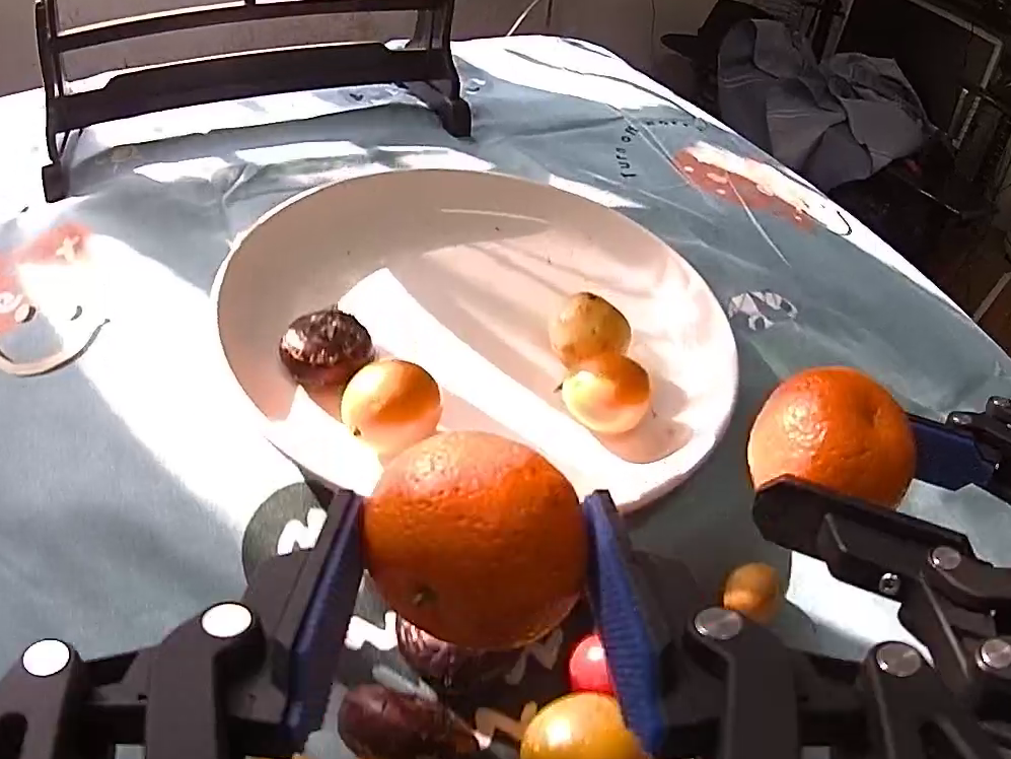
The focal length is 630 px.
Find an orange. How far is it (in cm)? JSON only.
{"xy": [473, 527], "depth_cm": 10.0}
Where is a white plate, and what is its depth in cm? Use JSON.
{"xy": [456, 266], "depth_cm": 35.9}
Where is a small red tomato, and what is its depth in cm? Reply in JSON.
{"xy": [585, 665], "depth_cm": 18.2}
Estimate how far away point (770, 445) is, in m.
0.14
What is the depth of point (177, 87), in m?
0.45
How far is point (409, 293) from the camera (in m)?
0.34
